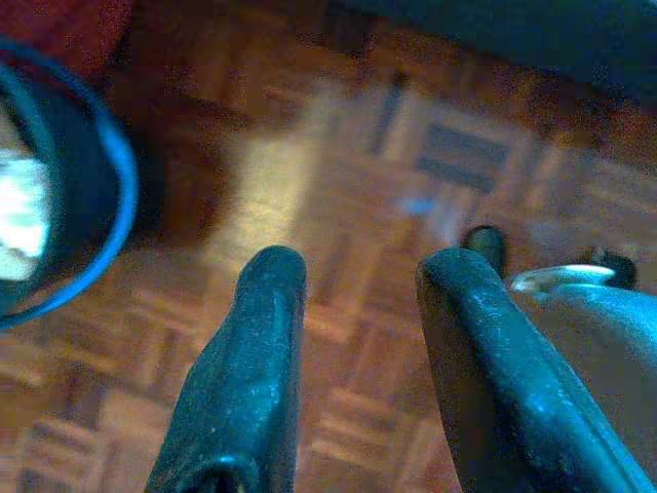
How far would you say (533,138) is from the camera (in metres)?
0.610

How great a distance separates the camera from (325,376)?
683 mm

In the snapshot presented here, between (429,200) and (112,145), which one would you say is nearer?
(112,145)

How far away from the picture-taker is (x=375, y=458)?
70.3cm

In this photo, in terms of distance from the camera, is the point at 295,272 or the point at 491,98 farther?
the point at 491,98

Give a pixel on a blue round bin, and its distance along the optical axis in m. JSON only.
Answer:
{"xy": [62, 185], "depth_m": 0.366}

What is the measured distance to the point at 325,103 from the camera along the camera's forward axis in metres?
0.615

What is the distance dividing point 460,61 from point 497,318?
24.55 inches

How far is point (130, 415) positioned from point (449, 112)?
0.727 m

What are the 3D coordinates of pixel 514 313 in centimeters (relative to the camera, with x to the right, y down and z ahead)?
(3.1, 1.1, 6.8)

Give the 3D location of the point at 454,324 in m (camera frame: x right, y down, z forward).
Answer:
(0.023, 0.014, 0.075)

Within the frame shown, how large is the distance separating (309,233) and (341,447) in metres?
0.372

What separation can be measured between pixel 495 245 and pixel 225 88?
0.472 m

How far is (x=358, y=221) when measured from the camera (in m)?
0.641

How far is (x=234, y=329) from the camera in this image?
0.216 feet

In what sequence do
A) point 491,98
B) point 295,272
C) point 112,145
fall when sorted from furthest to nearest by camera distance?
point 491,98, point 112,145, point 295,272

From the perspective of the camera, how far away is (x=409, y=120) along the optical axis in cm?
61.5

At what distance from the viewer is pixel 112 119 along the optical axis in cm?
47.5
